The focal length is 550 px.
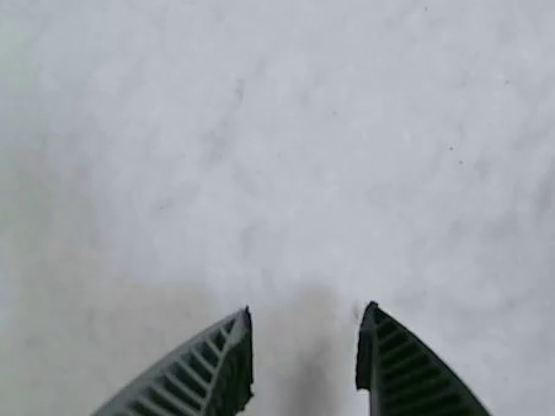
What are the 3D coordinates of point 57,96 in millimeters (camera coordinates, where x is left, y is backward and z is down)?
(68, -175, -34)

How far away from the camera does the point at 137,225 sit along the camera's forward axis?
0.516 feet

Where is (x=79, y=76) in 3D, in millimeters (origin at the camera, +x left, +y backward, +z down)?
(61, -176, -41)

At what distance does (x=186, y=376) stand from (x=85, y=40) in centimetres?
12.2

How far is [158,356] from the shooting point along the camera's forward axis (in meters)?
0.145

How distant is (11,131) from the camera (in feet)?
0.575

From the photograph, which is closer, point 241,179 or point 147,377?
point 147,377

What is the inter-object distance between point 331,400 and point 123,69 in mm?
115

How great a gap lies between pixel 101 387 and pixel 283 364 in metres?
0.049

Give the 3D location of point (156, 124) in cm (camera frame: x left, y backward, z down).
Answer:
(3.5, -16.5, -2.4)

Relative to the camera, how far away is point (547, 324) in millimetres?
129

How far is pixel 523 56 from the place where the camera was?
14.8 centimetres

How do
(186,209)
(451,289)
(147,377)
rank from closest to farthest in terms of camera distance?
(147,377) → (451,289) → (186,209)

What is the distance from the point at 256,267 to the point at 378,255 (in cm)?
3.2

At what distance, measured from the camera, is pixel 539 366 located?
12.7cm

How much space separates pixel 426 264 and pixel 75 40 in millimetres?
129

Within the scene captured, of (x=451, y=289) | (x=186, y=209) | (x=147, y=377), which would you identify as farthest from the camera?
(x=186, y=209)

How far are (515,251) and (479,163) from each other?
0.024m

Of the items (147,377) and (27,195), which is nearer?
(147,377)

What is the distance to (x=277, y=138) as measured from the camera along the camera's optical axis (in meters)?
0.156

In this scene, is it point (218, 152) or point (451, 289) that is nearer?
point (451, 289)

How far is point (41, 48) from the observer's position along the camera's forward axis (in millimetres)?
182

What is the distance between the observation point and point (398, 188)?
145mm
